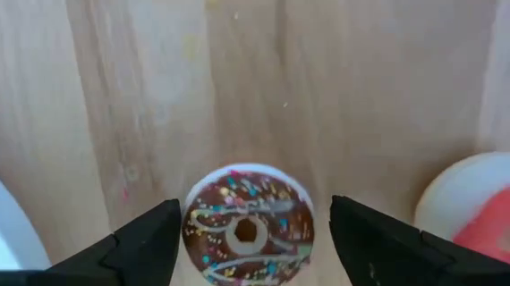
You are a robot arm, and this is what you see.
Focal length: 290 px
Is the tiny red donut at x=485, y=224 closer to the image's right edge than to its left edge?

Yes

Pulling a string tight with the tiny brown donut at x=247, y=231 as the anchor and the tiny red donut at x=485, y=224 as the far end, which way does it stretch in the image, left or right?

Right

